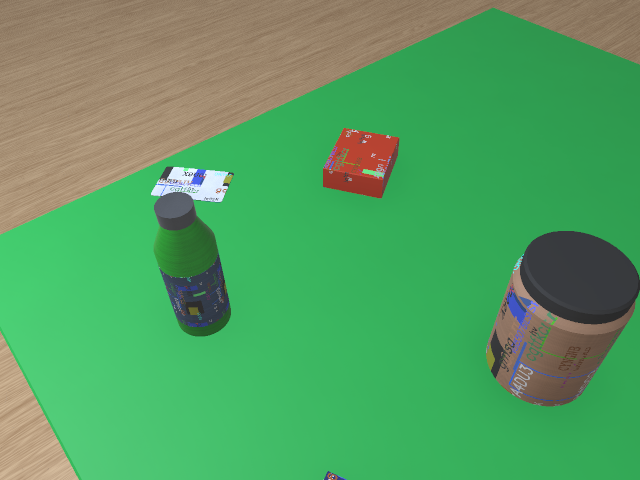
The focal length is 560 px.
What's the camera depth reading for the box at <361, 163>? Answer in inches. Reply in plain English. -> That's 25.0 inches.
is the bottle at <190, 266> further away than 40 inches from cam
(Y/N) -> N
So is the jar at <561, 316> further from the camera than 8 inches, would you say? (Y/N) -> Y
